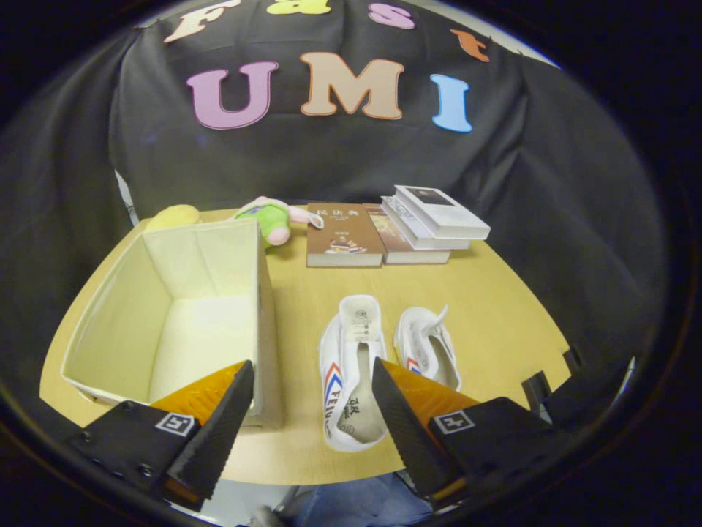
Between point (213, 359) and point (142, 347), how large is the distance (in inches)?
4.50

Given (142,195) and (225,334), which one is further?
(142,195)

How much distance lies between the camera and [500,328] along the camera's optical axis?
1.331ft

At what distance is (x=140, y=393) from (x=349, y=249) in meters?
0.48

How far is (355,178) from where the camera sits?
84.0 centimetres

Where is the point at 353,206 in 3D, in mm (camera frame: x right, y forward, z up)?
(11, 708, 196)

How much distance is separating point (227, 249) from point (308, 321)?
7.40 inches

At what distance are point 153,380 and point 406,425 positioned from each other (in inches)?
14.36

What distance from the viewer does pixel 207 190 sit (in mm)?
727

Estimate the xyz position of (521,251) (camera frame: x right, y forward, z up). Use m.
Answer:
(0.847, 0.960, 0.077)

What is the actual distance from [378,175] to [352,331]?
747 mm

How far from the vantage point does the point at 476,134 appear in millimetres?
756

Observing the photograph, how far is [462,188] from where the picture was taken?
918 mm

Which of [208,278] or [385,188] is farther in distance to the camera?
[385,188]

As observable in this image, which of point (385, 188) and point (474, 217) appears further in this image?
point (385, 188)

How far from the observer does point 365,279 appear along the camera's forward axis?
1.605ft

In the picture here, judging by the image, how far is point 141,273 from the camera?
25.2cm

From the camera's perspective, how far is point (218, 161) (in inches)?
26.39

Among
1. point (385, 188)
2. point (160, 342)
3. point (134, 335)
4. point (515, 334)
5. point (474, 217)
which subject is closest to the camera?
point (134, 335)

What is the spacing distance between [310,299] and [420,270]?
0.27 metres

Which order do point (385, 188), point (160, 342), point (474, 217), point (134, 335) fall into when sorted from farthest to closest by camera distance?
1. point (385, 188)
2. point (474, 217)
3. point (160, 342)
4. point (134, 335)

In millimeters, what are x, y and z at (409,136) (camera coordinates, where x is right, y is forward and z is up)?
(234, 756, 537)

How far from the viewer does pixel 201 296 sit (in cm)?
36.4
